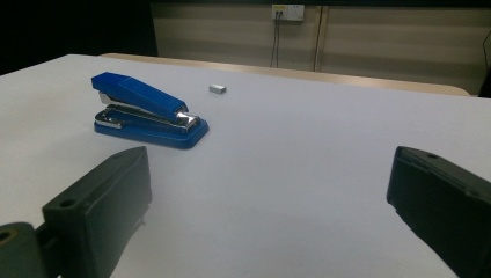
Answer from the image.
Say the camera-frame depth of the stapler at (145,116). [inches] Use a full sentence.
Seen from the camera, the stapler at (145,116) lies at a depth of 10.9 in.

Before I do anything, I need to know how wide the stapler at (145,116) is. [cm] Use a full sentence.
Width-wise, the stapler at (145,116) comes in at 5.9 cm.

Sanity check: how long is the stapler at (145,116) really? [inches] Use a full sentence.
The overall length of the stapler at (145,116) works out to 5.0 in.

